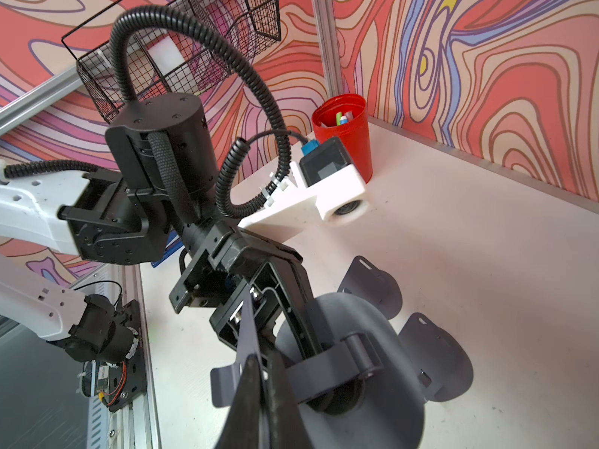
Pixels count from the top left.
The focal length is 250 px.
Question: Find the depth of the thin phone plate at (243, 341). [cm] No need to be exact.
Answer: Approx. 11 centimetres.

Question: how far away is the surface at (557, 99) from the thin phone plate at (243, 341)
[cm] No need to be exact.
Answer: Approx. 55 centimetres.

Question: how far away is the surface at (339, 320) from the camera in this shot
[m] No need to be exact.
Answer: Approx. 0.15 metres.

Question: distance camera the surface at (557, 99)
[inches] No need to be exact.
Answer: Approx. 17 inches.

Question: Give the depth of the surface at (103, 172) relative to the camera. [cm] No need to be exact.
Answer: Approx. 23 centimetres.

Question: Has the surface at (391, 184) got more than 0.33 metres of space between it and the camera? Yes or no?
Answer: Yes.

